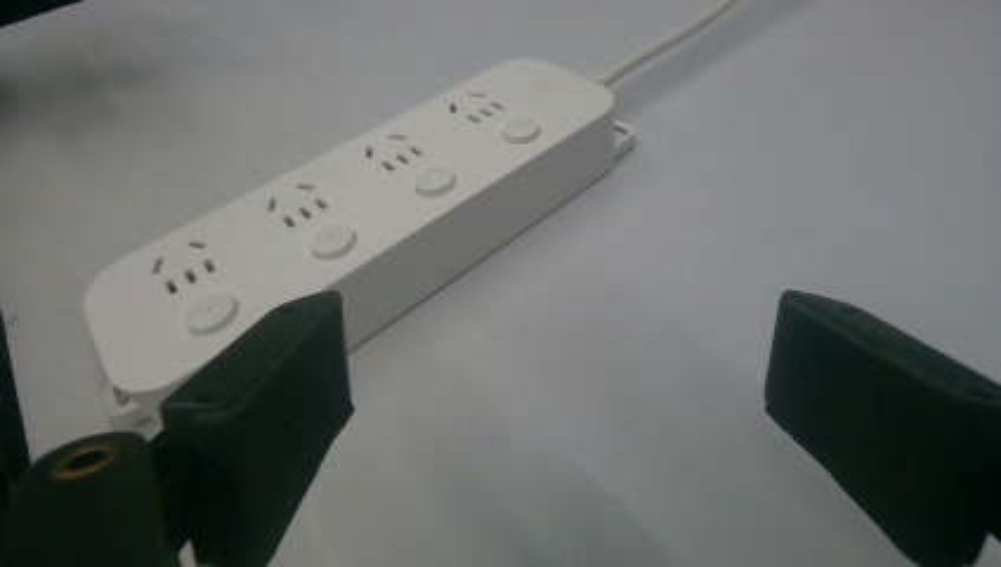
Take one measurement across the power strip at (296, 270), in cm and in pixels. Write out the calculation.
True span: about 19.3 cm
Opposite edges: (107, 368), (611, 110)
Apparent span = sqrt((611 - 107)^2 + (368 - 110)^2) = 566 px
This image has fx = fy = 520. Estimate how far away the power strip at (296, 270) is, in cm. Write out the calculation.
Depth = focal length * true span / apparent span = 520 * 19.3 / 566 = 17.7 cm
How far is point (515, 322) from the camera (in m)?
0.18
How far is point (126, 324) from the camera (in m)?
0.16
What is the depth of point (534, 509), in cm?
13.9
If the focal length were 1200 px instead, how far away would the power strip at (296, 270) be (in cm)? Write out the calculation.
Depth = focal length * true span / apparent span = 1200 * 19.3 / 566 = 40.9 cm
